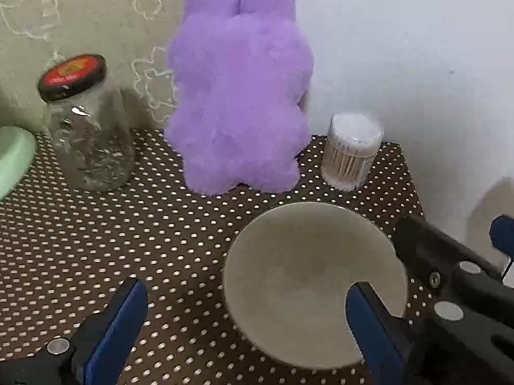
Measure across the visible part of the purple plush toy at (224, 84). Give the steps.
Actual span: about 12.4 cm
Edges: (175, 83), (307, 87)
Span in pixels = sqrt((307 - 175)^2 + (87 - 83)^2) = 132 px
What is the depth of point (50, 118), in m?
0.251
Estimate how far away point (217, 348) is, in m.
0.232
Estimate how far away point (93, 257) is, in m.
0.282
